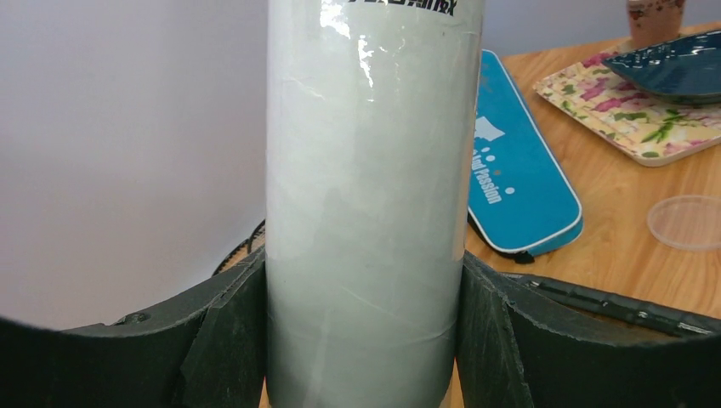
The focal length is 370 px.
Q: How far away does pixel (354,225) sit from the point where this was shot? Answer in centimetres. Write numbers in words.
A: Nine centimetres.
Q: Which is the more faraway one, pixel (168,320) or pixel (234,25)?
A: Pixel (234,25).
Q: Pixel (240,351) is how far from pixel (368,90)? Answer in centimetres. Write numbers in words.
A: Seven centimetres.
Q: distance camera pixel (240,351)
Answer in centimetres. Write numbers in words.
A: Ten centimetres.
